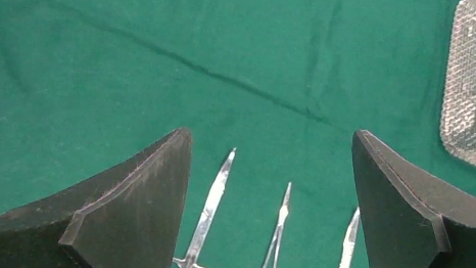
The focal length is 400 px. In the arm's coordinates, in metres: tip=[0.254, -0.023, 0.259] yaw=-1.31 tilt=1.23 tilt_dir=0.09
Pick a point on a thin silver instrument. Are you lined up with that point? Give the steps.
Thin silver instrument: at (187, 264)
Where the gripper would land if lowered vertically: (166, 186)
Offset right in the image ≈ 0.024 m
Offset up in the image ≈ -0.066 m
Image right, in the arm's axes = (cos(yaw), sin(yaw)) = (cos(-1.31), sin(-1.31)) = (0.258, -0.966)
Image up, in the arm's axes = (-sin(yaw), cos(yaw)) = (0.966, 0.258)
Move = offset right × image right + offset up × image up = 0.024 × (0.258, -0.966) + (-0.066) × (0.966, 0.258) = (-0.058, -0.040) m
Goal = tip + move = (0.254, -0.023) + (-0.058, -0.040) = (0.196, -0.063) m
Distance to move = √((-0.058)² + (-0.040)²) = 0.070 m
Lined up (within 0.02 m)? 0.070 ≥ 0.02, so no
